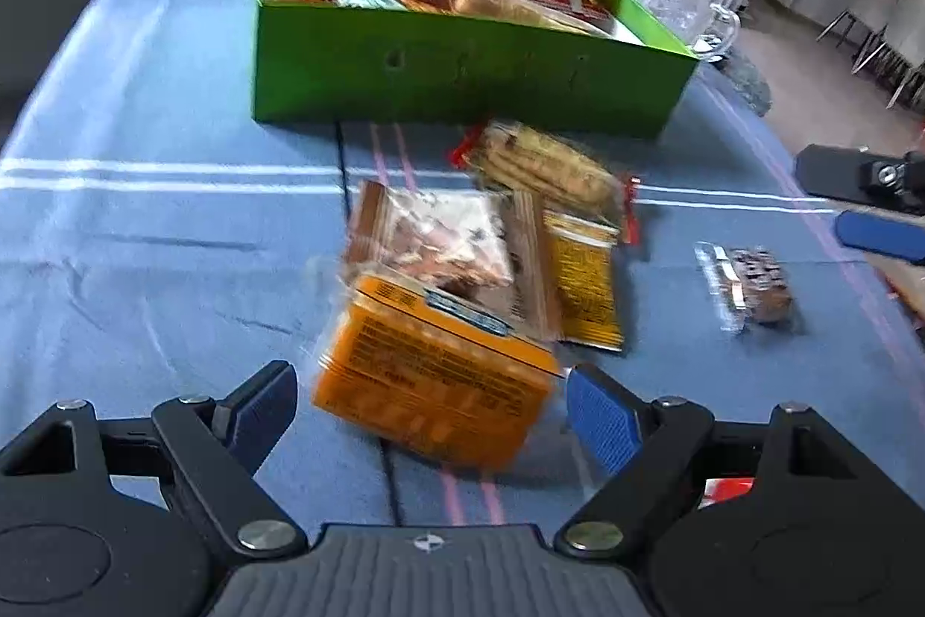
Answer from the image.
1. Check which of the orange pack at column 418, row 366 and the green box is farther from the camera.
The green box.
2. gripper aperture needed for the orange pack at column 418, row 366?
About 6.9 cm.
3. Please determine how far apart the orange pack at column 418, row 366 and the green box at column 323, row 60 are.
About 17.5 cm.
